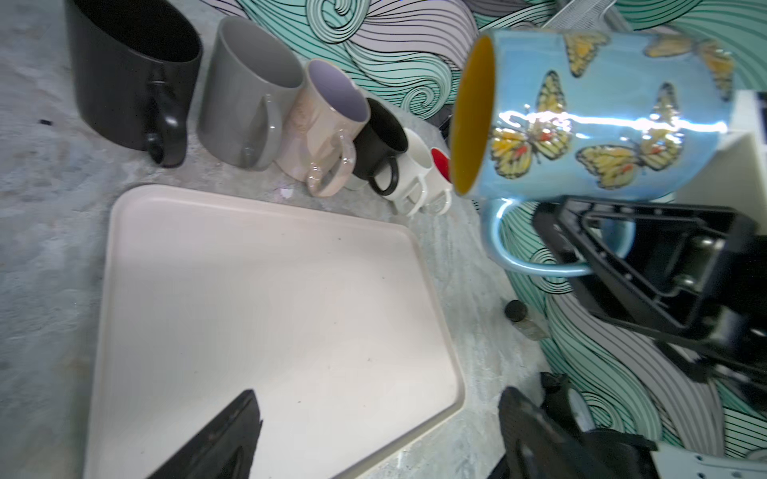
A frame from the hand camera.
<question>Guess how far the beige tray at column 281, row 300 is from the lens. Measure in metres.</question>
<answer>~0.280 metres</answer>
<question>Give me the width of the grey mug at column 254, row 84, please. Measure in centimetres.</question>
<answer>~8.1 centimetres</answer>
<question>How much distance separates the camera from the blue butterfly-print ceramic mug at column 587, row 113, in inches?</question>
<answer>~4.9 inches</answer>
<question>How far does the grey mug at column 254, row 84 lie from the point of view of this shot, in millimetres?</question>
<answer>~240 millimetres</answer>
